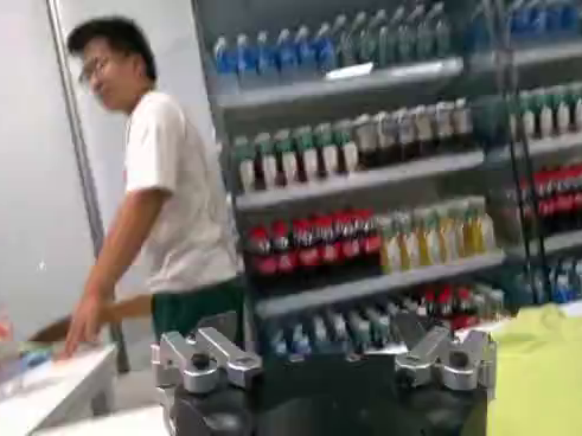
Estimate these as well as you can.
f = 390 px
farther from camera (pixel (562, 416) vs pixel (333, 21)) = pixel (333, 21)
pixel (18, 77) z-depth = 1.75 m
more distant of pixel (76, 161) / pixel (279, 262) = pixel (76, 161)
